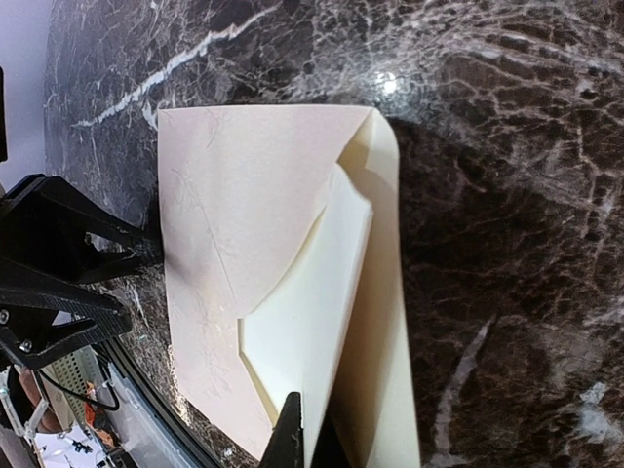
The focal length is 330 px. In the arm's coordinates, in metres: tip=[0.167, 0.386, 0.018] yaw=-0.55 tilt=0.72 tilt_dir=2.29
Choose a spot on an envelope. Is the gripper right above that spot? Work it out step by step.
Envelope: pixel (283, 267)
Where the gripper would land: (320, 391)
Gap right in the picture ~ -0.013 m
Gap up in the picture ~ 0.040 m
Picture right, in the arm's axes = (cos(yaw), sin(yaw)) = (cos(-0.55), sin(-0.55)) = (0.853, -0.523)
Picture up, in the arm's axes = (-sin(yaw), cos(yaw)) = (0.523, 0.853)
Move = gap right * picture right + gap up * picture up = -0.013 * (0.853, -0.523) + 0.040 * (0.523, 0.853) = (0.010, 0.041) m
Goal = tip + move = (0.167, 0.386) + (0.010, 0.041) = (0.177, 0.427) m
Length of the move = sqrt(0.010**2 + 0.041**2) = 0.042 m
Lined up (within 0.02 m)? 0.042 >= 0.02, so no
